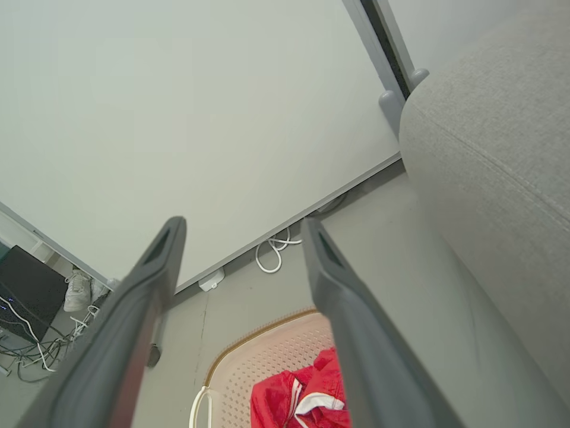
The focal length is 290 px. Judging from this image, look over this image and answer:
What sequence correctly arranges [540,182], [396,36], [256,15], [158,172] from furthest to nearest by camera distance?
1. [158,172]
2. [396,36]
3. [256,15]
4. [540,182]

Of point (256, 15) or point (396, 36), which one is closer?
point (256, 15)

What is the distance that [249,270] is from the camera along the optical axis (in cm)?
92.0

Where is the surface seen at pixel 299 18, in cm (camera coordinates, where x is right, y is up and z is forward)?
(2.9, 39.3, 57.9)

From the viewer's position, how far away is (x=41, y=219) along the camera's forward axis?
72.1 cm

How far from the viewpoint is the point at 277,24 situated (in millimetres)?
576

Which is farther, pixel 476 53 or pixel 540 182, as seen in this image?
pixel 476 53

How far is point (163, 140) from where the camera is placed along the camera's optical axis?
0.662m

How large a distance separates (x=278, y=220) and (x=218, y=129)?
1.023 feet

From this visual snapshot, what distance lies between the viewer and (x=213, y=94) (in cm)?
62.7

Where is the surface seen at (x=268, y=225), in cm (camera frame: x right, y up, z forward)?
(-4.9, -3.3, 85.0)

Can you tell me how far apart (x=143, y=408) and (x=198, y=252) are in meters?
0.446

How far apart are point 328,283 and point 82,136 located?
2.487 feet

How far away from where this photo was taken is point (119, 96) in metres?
0.593

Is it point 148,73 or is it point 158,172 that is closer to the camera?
point 148,73

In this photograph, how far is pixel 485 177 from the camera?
28.4 centimetres

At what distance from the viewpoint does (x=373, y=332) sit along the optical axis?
6.8 cm

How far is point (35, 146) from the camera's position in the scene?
0.615 m

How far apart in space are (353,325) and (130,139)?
72.3 cm

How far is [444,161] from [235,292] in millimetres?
698

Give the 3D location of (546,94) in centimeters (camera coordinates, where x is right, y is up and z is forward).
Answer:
(22.5, 10.3, 26.6)

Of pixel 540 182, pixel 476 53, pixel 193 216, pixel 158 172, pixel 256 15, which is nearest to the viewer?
pixel 540 182

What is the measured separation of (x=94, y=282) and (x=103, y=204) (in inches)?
38.17
